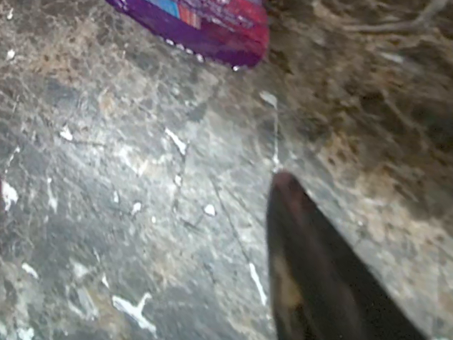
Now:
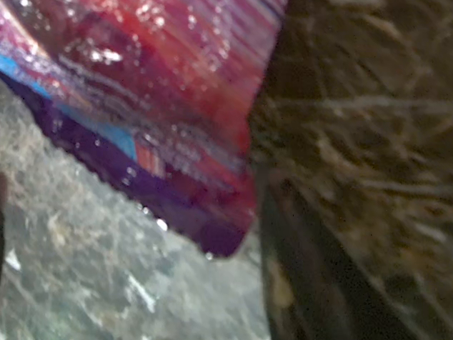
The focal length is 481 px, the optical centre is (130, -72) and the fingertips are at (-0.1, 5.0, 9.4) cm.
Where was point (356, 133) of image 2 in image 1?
out of view
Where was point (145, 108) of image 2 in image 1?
out of view
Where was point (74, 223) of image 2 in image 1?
[120, 93]
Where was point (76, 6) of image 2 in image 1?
out of view
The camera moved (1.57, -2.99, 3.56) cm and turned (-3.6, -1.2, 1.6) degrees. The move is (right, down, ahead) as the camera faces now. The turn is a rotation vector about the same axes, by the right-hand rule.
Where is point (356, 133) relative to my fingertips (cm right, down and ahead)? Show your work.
Match in image 1: out of view, so can't triangulate
Depth by eye ≈ 9.1 cm
Right of the camera ≈ 4.3 cm
Down from the camera ≈ 3.7 cm
Offset = (right, down, depth) − fingertips = (4.3, 3.7, 9.1) − (-0.1, 5.0, 9.4) = (4.4, -1.3, -0.3) cm
Between the fingers? maybe
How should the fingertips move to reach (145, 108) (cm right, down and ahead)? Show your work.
Match in image 1: out of view, so can't triangulate
Depth by eye ≈ 8.5 cm
Right of the camera ≈ 0.3 cm
Down from the camera ≈ 3.0 cm
Offset = (right, down, depth) − fingertips = (0.3, 3.0, 8.5) − (-0.1, 5.0, 9.4) = (0.4, -2.0, -0.9) cm
Between the fingers? no
